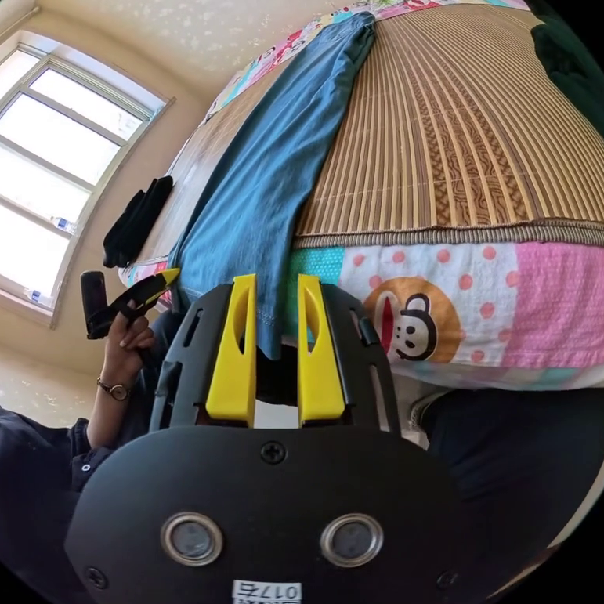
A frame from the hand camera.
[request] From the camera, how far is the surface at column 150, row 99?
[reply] 93.0 centimetres
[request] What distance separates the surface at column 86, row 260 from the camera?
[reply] 84.9 centimetres
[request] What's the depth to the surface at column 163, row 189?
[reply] 58.5 centimetres
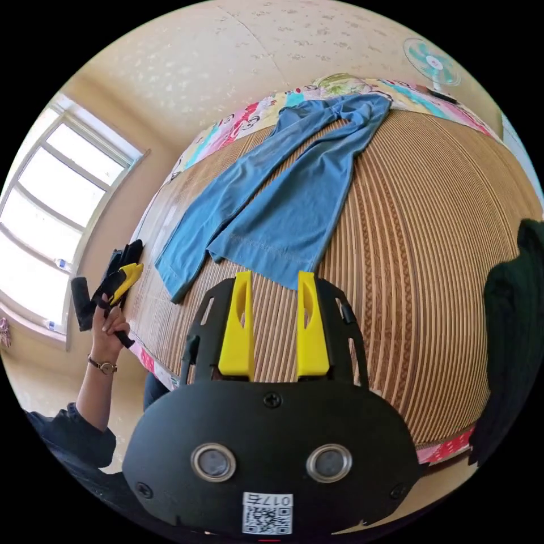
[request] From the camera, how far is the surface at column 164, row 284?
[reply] 35.3 centimetres
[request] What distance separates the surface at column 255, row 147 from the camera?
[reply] 38.7 centimetres
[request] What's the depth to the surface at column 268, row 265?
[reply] 22.7 centimetres
